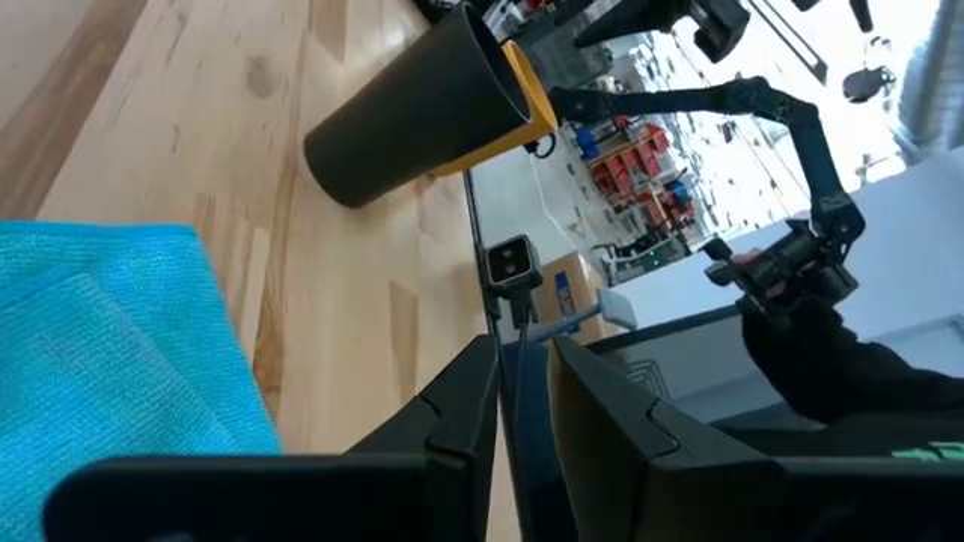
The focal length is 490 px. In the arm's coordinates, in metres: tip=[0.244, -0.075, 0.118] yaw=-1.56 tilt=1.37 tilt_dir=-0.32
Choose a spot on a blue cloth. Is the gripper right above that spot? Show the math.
Blue cloth: pixel (128, 381)
Spot straight below the gripper: (157, 507)
Gap right in the picture ~ -0.034 m
Gap up in the picture ~ 0.025 m
Picture right, in the arm's axes = (cos(yaw), sin(yaw)) = (cos(-1.56), sin(-1.56)) = (0.011, -1.000)
Picture up, in the arm's axes = (-sin(yaw), cos(yaw)) = (1.000, 0.011)
Move = gap right * picture right + gap up * picture up = -0.034 * (0.011, -1.000) + 0.025 * (1.000, 0.011) = (0.025, 0.034) m
Goal = tip + move = (0.244, -0.075) + (0.025, 0.034) = (0.269, -0.041) m
Length of the move = sqrt(0.025**2 + 0.034**2) = 0.042 m
Lined up (within 0.02 m)? 0.042 >= 0.02, so no
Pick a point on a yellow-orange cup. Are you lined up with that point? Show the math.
Yellow-orange cup: pixel (544, 122)
Spot straight below the gripper: (157, 507)
Gap right in the picture ~ 0.105 m
Gap up in the picture ~ 0.337 m
Picture right, in the arm's axes = (cos(yaw), sin(yaw)) = (cos(-1.56), sin(-1.56)) = (0.011, -1.000)
Picture up, in the arm's axes = (-sin(yaw), cos(yaw)) = (1.000, 0.011)
Move = gap right * picture right + gap up * picture up = 0.105 * (0.011, -1.000) + 0.337 * (1.000, 0.011) = (0.338, -0.101) m
Goal = tip + move = (0.244, -0.075) + (0.338, -0.101) = (0.582, -0.176) m
Length of the move = sqrt(0.338**2 + (-0.101)**2) = 0.353 m
Lined up (within 0.02 m)? 0.353 >= 0.02, so no
